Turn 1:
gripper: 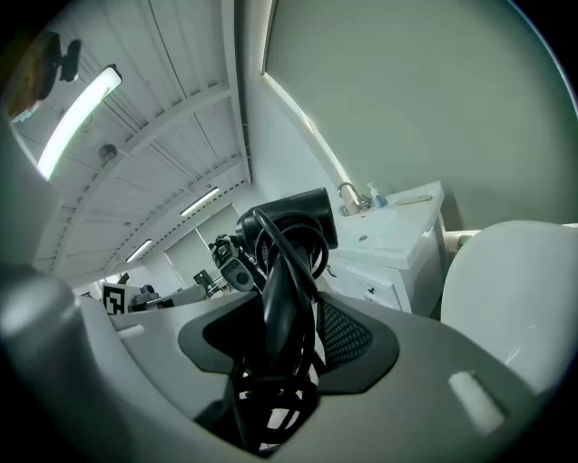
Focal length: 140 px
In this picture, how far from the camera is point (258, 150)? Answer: 234 centimetres.
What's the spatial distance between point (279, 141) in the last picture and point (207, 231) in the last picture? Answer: 326 centimetres.
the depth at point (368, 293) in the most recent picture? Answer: 63 centimetres.
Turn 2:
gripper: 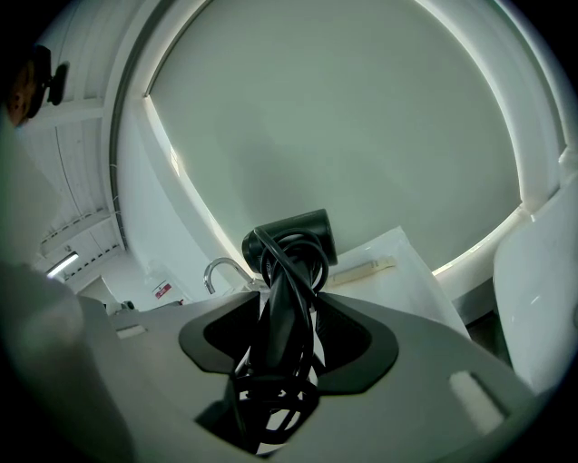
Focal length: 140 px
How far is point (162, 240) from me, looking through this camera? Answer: 93 centimetres.
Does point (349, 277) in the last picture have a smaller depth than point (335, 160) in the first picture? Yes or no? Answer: Yes.
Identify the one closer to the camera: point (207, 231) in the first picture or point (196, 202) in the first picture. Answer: Point (196, 202) in the first picture.
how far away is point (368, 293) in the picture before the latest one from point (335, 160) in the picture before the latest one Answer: 107 centimetres.
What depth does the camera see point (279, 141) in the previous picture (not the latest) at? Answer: 149 centimetres.
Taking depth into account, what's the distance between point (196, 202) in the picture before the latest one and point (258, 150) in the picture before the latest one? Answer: 194 centimetres.
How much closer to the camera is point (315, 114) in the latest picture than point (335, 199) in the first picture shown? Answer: 89 centimetres.
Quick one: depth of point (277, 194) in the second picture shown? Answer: 54 centimetres.
